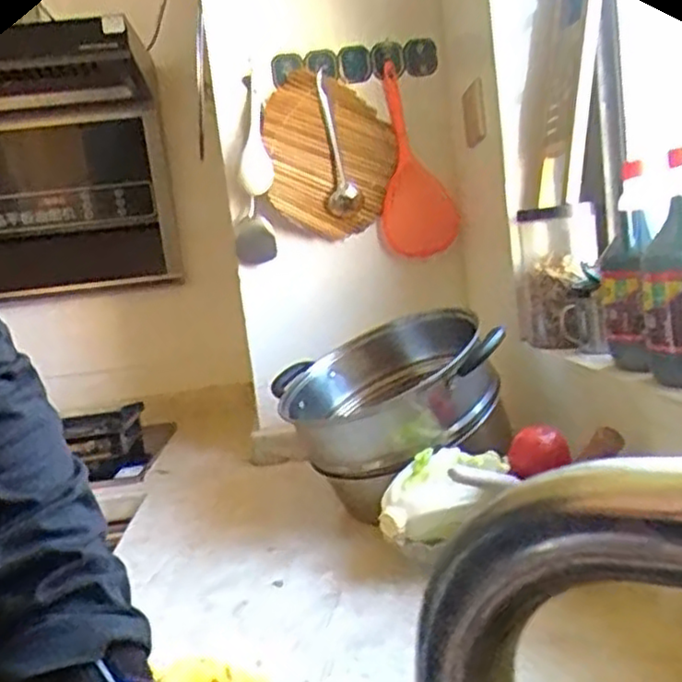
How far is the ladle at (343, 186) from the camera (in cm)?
128.0
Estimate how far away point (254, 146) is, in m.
1.23
